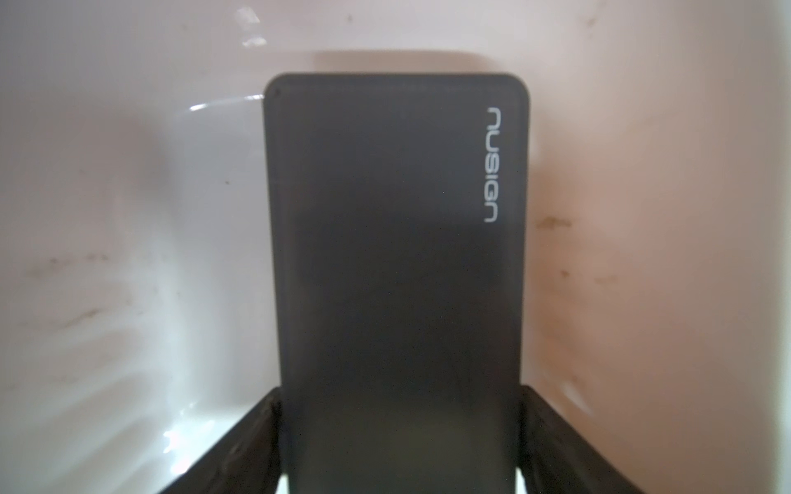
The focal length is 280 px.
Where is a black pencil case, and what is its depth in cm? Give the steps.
Pixel: (394, 257)
Endpoints: (274, 283), (523, 283)
Apparent size = 523 - 274 = 249 px
Actual size ≈ 6.7 cm
Depth = focal length * actual size / apparent size = 280 * 6.7 / 249 = 7.5 cm
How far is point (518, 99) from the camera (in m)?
0.07
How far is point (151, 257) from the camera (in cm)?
9.0
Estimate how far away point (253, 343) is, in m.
0.10
